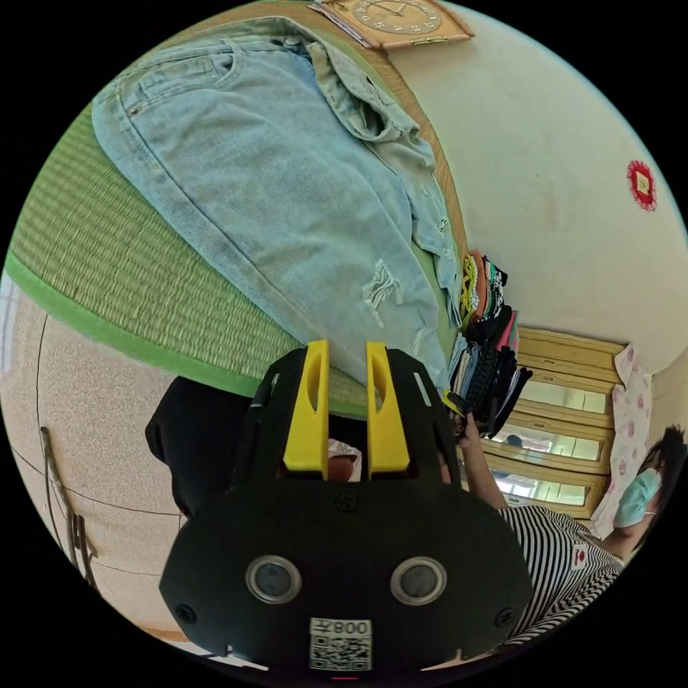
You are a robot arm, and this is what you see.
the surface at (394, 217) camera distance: 252mm
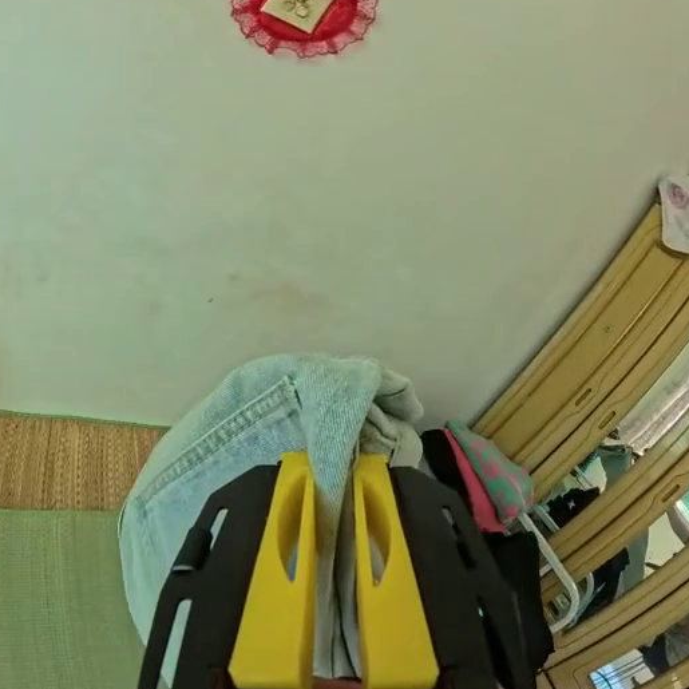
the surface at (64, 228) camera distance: 661mm
